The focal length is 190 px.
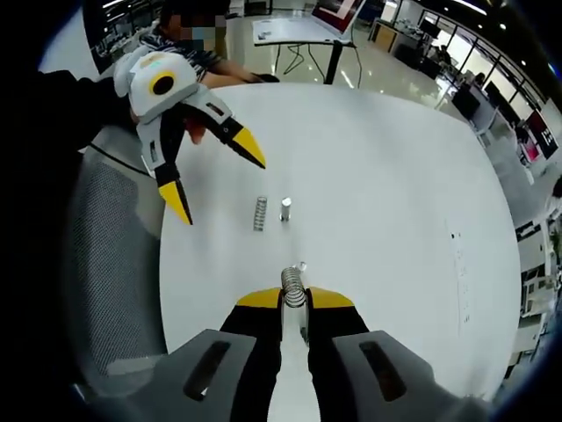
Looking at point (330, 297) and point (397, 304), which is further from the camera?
point (397, 304)

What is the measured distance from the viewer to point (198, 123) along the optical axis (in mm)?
192

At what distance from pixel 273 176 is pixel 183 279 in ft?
0.73

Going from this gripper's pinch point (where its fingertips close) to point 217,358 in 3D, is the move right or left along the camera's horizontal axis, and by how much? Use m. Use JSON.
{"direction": "left", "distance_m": 0.027}

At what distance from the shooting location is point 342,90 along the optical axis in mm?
447

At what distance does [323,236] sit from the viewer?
0.28 metres

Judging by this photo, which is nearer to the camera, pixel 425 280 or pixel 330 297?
pixel 330 297

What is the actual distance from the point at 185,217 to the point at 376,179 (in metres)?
0.32

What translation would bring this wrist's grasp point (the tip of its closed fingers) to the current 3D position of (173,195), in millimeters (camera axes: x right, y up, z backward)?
(-117, 75, -32)

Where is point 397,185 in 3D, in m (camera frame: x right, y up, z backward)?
(0.219, 0.047, -0.327)

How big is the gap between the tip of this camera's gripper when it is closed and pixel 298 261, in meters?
0.14

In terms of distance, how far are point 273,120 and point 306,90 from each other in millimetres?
166

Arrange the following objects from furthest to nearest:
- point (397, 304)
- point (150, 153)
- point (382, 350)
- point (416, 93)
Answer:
point (416, 93) > point (397, 304) > point (150, 153) > point (382, 350)

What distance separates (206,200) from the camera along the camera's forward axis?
290 millimetres

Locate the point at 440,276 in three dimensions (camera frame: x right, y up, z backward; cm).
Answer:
(29.6, -13.1, -25.4)

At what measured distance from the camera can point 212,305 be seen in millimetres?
225

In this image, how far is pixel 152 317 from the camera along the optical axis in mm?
210

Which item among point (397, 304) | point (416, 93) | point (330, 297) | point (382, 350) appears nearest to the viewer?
point (382, 350)

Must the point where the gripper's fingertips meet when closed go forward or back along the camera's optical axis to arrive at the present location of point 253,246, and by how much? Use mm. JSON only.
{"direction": "forward", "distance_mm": 140}

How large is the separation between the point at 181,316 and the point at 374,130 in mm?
539

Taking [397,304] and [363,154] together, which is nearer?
[397,304]

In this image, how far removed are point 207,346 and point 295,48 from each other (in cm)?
279.0

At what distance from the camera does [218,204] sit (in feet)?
0.95

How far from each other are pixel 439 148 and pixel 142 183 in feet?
2.43

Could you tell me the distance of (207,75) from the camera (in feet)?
1.38

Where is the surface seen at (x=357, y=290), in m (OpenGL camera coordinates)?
(0.104, -0.121, -0.246)

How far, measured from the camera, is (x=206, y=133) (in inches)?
13.86
